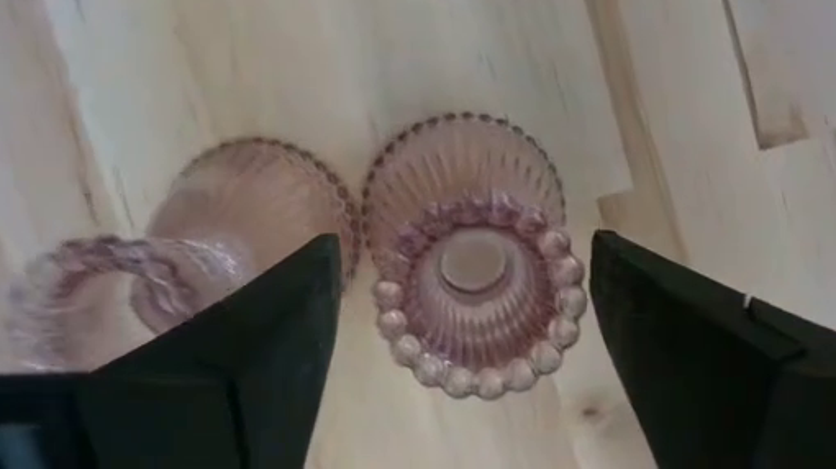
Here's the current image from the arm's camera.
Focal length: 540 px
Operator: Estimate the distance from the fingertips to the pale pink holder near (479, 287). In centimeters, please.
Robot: roughly 0.5 centimeters
